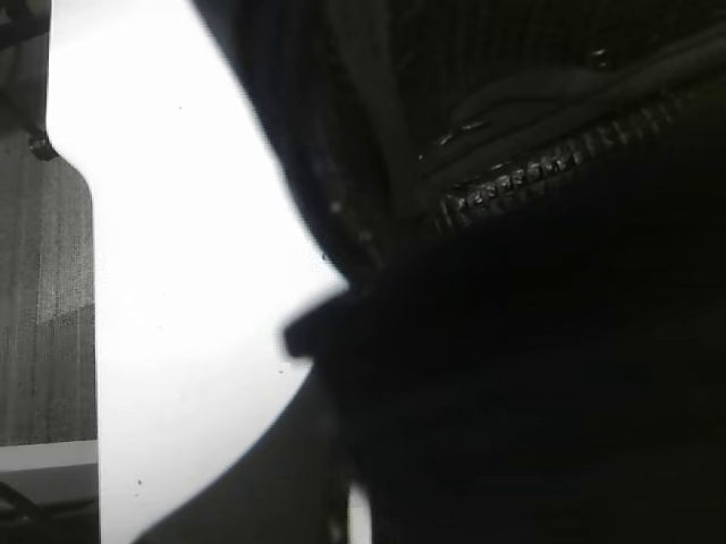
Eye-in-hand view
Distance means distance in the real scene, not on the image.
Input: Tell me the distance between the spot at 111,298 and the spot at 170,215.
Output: 4 centimetres.
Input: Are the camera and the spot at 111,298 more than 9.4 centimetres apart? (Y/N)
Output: Y.
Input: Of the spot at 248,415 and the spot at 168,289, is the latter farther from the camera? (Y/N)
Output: Y.
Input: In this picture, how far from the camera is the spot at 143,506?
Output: 18 centimetres.
